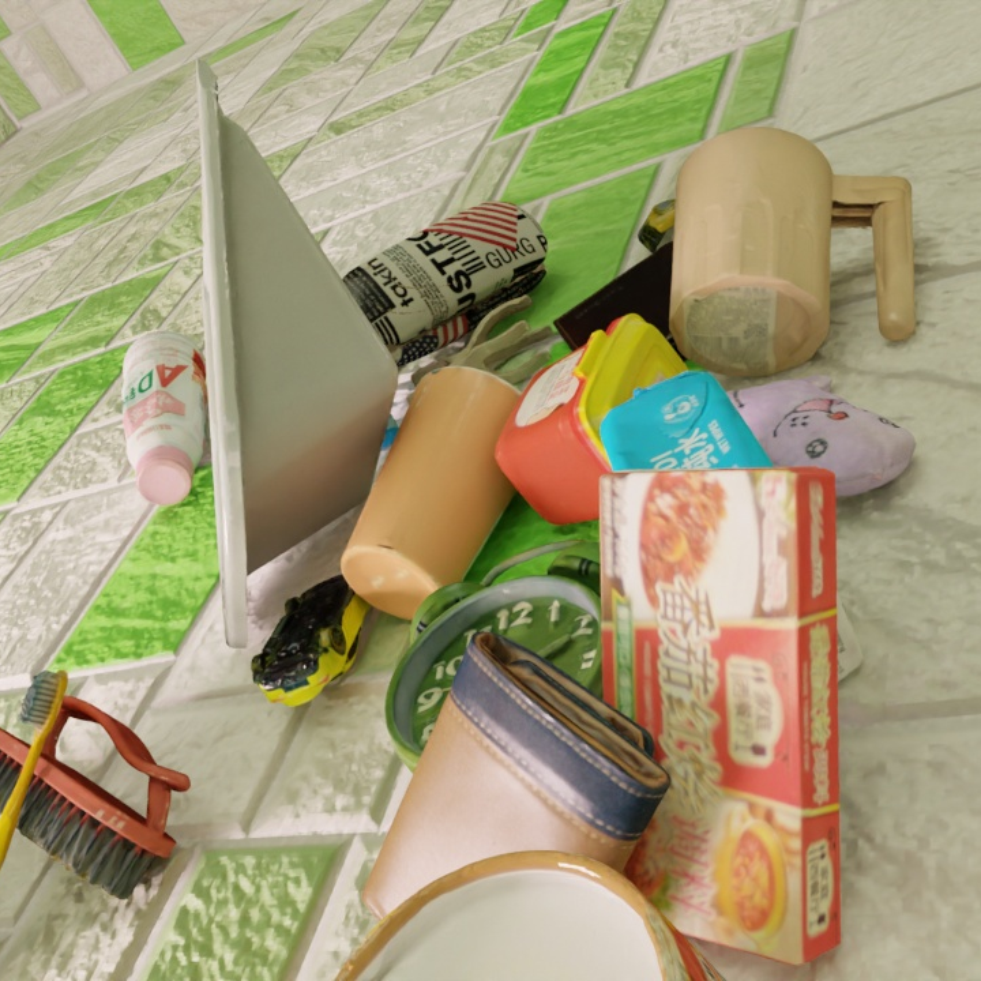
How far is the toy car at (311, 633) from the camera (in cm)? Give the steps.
Opposite edges: (262, 691), (361, 598)
True span ≈ 7.1 cm
Span in pixels = sqrt((361 - 262)^2 + (691 - 598)^2) = 136 px
Focal length ≈ 1250 px
Distance from the camera = focal length * true span / span in pixels = 1250 * 7.1 / 136 = 65.3 cm
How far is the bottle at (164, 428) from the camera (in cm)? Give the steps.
Opposite edges: (161, 330), (168, 505)
True span ≈ 13.5 cm
Span in pixels = sqrt((168 - 161)^2 + (505 - 330)^2) = 175 px
Distance from the camera = focal length * true span / span in pixels = 1250 * 13.5 / 175 = 96.4 cm
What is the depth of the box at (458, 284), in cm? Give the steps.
Opposite edges: (370, 323), (540, 226)
True span ≈ 13.4 cm
Span in pixels = sqrt((540 - 370)^2 + (323 - 226)^2) = 196 px
Distance from the camera = focal length * true span / span in pixels = 1250 * 13.4 / 196 = 85.5 cm
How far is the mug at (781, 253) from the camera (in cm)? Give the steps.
Opposite edges: (764, 126), (764, 377)
True span ≈ 13.1 cm
Span in pixels = 377 - 126 = 251 px
Distance from the camera = focal length * true span / span in pixels = 1250 * 13.1 / 251 = 65.2 cm
